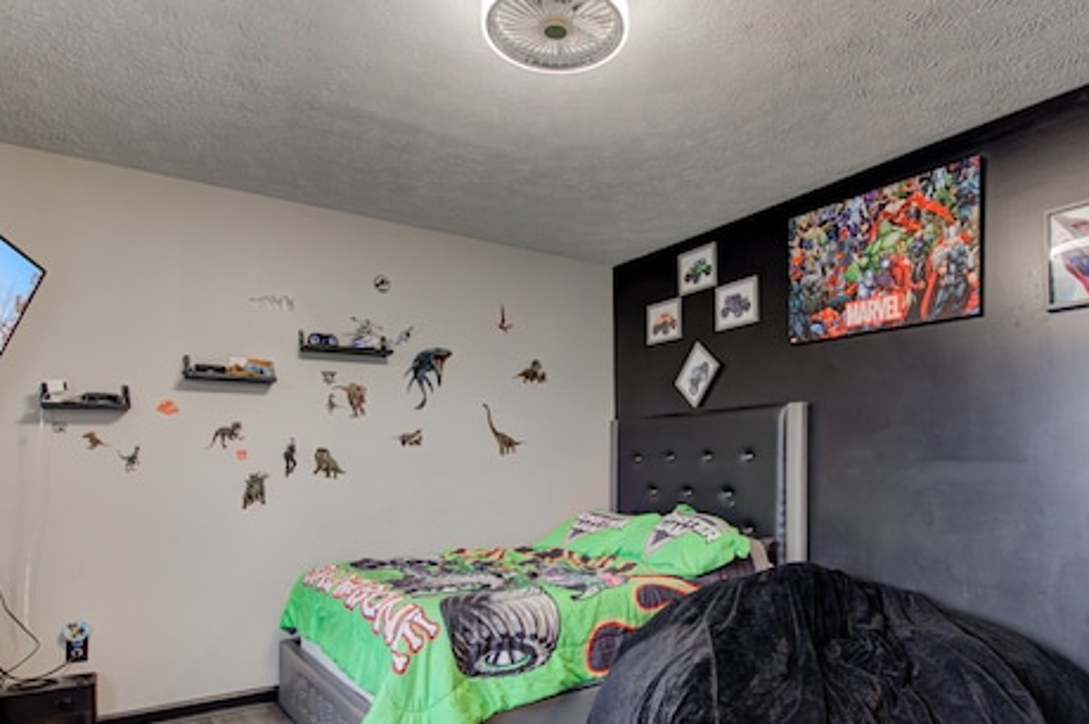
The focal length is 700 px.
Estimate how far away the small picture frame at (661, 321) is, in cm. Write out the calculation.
Endpoints: (663, 300), (663, 343)
Real size ~ 26.7 cm
Size in the image = 343 - 300 = 43 px
Depth = focal length * real size / size in the image = 700 * 26.7 / 43 = 434.7 cm
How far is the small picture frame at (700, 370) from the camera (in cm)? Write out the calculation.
Endpoints: (709, 351), (684, 399)
Real size ~ 32.0 cm
Size in the image = sqrt((709 - 684)**2 + (399 - 351)**2) = 54 px
Depth = focal length * real size / size in the image = 700 * 32.0 / 54 = 414.8 cm
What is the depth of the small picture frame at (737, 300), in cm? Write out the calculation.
Endpoints: (757, 276), (715, 331)
Real size ~ 37.3 cm
Size in the image = sqrt((757 - 715)**2 + (331 - 276)**2) = 69 px
Depth = focal length * real size / size in the image = 700 * 37.3 / 69 = 378.4 cm
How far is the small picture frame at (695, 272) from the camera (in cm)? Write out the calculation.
Endpoints: (713, 241), (679, 295)
Real size ~ 36.9 cm
Size in the image = sqrt((713 - 679)**2 + (295 - 241)**2) = 64 px
Depth = focal length * real size / size in the image = 700 * 36.9 / 64 = 403.6 cm
